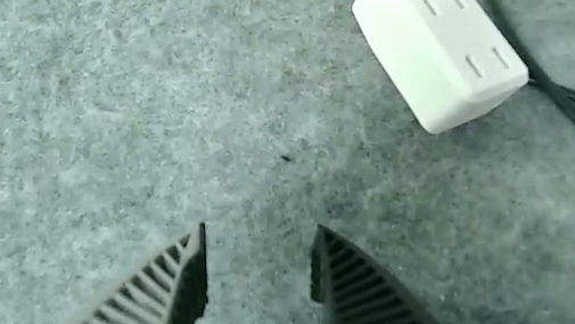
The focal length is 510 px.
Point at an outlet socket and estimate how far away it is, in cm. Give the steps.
Pixel: (441, 40)
Edge pixels: (384, 71), (476, 2)
Apparent size = sqrt((476 - 384)^2 + (71 - 2)^2) = 115 px
Real size: about 3.3 cm
Depth = focal length * real size / apparent size = 510 * 3.3 / 115 = 14.6 cm
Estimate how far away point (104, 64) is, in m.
0.182
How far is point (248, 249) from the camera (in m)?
0.159
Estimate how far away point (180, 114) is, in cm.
17.4
